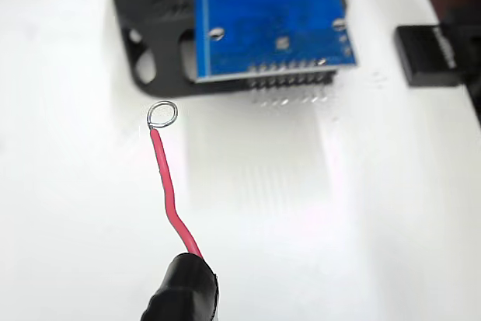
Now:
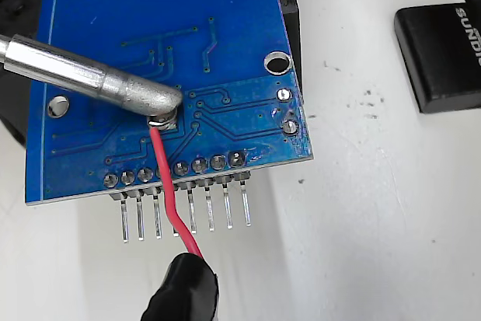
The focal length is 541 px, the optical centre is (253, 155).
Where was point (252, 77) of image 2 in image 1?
[325, 29]
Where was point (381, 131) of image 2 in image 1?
[385, 93]
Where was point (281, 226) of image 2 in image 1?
[325, 138]
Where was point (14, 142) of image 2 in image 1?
[136, 84]
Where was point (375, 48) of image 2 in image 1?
[381, 48]
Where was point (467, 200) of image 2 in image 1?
[439, 134]
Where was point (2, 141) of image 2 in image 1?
[126, 83]
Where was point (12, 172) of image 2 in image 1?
[135, 102]
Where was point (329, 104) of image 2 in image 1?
[353, 76]
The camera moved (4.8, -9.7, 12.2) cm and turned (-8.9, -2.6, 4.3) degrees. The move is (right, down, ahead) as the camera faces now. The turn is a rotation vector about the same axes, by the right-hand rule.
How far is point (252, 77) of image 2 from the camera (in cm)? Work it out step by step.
In image 1: (325, 29)
Lens distortion: small
Without the rotation = (325, 29) rotated by (8.9, 2.6, -4.3) degrees = (341, -71)
Disparity in y = -71 - 77 = -148 px
Pixels from centre = -71 - 155 = -226 px
Depth = (focal length * move down - pixels from centre * move ahead) / disparity = (541 * (-9.7) - (-226) * 12.2) / (-148) = (-5247.7 - (-2757.2)) / (-148) = -2490.5 / (-148) = 16.8 cm
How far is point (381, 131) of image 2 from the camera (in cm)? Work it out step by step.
In image 1: (385, 93)
Lens distortion: small
Without the rotation = (385, 93) rotated by (8.9, 2.6, -4.3) degrees = (408, -7)
Disparity in y = -7 - 131 = -138 px
Pixels from centre = -7 - 155 = -162 px
Depth = (focal length * move down - pixels from centre * move ahead) / disparity = (541 * (-9.7) - (-162) * 12.2) / (-138) = (-5247.7 - (-1976.4)) / (-138) = -3271.3 / (-138) = 23.7 cm
